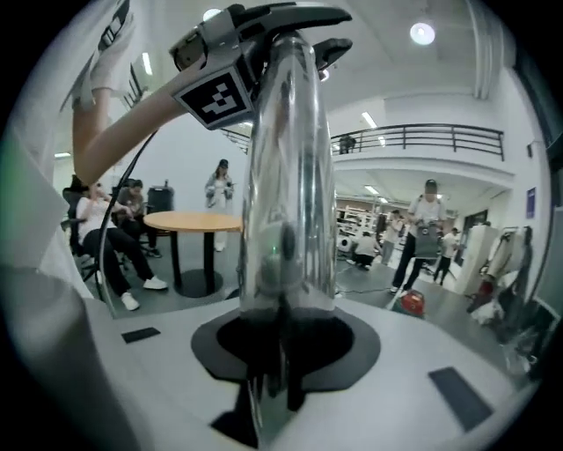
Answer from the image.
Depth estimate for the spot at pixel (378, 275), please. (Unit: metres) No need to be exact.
2.20 metres.

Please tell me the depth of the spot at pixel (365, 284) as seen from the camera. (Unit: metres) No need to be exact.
1.83 metres.

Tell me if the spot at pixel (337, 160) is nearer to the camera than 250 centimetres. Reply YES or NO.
NO.

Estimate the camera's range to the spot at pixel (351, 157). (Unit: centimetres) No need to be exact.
334 centimetres.

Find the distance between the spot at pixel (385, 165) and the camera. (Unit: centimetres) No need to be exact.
270 centimetres.

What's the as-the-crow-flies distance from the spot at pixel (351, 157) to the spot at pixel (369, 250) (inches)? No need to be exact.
105 inches.

